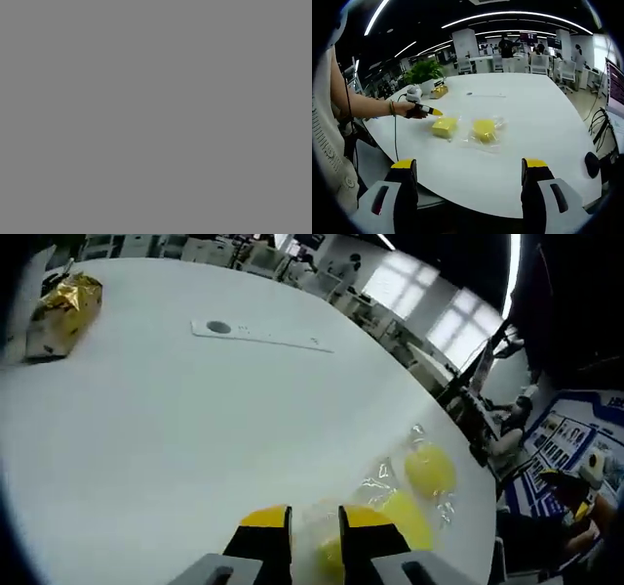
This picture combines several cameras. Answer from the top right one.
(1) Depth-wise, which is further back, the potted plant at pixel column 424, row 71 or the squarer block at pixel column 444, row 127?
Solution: potted plant
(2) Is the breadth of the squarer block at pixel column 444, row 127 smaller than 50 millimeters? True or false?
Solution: False.
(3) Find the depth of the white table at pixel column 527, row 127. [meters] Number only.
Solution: 0.353
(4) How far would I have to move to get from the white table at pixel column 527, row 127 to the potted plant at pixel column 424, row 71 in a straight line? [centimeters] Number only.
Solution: 85.0
